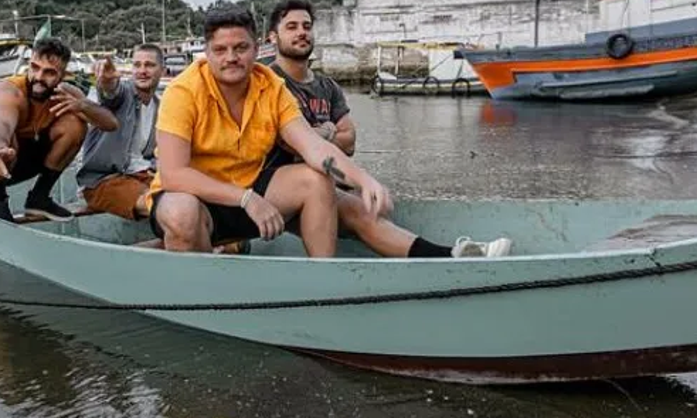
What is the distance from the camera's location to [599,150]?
38.2 feet

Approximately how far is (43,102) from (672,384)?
161 inches

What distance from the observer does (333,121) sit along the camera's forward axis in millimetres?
4835

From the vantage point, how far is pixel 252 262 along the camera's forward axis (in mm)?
3593

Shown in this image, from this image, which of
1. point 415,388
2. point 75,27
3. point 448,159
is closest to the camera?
point 415,388

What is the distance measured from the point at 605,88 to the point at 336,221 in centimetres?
1803

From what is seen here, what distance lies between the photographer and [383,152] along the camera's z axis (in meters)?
12.6

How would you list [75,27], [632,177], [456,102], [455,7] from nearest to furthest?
[632,177] → [456,102] → [455,7] → [75,27]

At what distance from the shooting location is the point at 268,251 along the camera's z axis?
4950 millimetres

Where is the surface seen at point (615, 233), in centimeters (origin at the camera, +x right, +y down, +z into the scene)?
(136, 12, 433)

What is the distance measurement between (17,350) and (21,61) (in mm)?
20196

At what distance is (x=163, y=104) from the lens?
12.3 feet

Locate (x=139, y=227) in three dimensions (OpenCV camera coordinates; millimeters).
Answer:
(-1437, 128, 5535)

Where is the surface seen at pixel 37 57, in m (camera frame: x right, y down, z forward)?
(-2.03, -0.99, 5.15)

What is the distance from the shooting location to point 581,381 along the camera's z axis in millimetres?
3549

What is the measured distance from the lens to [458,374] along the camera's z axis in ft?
11.6

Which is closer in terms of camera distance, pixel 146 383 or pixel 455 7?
pixel 146 383

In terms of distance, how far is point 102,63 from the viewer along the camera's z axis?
5.52 metres

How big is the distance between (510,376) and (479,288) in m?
0.53

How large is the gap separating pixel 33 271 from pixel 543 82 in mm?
18183

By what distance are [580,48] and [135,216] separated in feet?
56.9

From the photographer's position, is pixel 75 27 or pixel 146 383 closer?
pixel 146 383

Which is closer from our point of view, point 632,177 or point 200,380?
point 200,380
